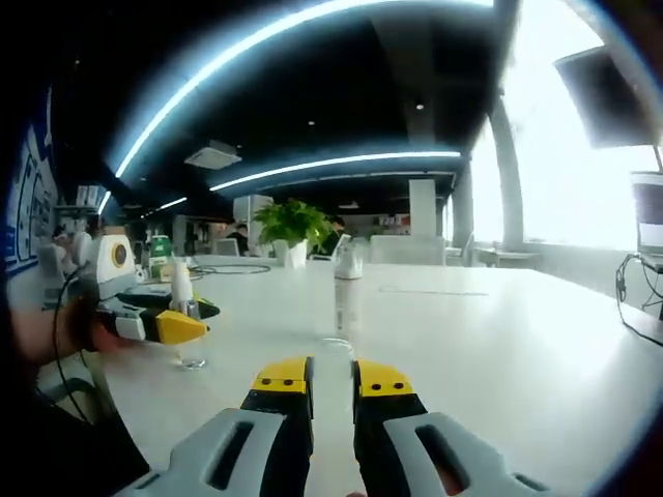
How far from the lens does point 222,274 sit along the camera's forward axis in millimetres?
764

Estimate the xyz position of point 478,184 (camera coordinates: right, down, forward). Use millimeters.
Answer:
(2493, -1290, 3277)

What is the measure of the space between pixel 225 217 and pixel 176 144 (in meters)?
2.550

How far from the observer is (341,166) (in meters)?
4.456

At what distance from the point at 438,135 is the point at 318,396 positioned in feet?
13.241

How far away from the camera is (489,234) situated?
2.782 m

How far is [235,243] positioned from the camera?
304.7cm

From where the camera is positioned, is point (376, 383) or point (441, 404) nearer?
point (376, 383)

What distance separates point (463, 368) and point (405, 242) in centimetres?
113.0

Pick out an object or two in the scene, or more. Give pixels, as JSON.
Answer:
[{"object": "transparent cover", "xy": [334, 350]}]

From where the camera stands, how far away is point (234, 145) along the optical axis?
10.453 ft

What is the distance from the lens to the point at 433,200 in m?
5.106

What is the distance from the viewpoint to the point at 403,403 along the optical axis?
6.5cm

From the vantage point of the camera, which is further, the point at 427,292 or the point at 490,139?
the point at 490,139

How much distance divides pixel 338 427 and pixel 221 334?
0.217 meters

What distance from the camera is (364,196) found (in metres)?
5.632

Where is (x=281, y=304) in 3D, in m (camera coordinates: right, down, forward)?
(-0.121, 0.100, 0.428)

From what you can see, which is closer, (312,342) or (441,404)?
(441,404)
